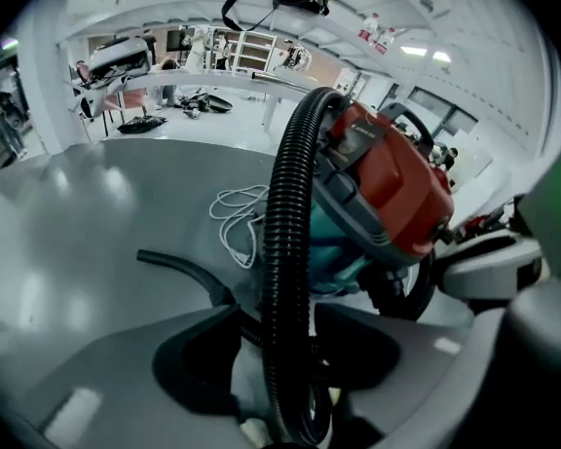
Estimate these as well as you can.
Operator: How far is point x=208, y=120 from where the picture was taken, in centimeters?
Robot: 144.9 centimeters
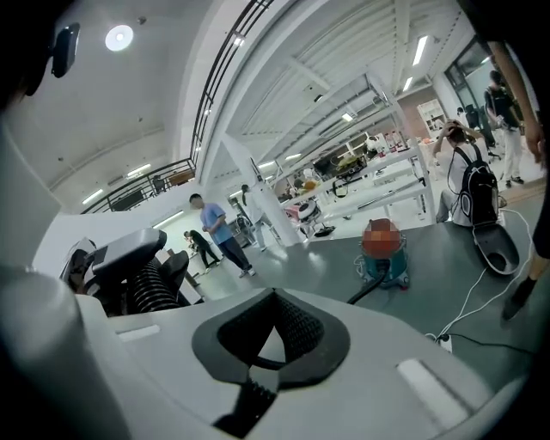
Operator: How far is point x=357, y=253 from where the picture was taken, in centimeters?
Robot: 123.3 centimeters
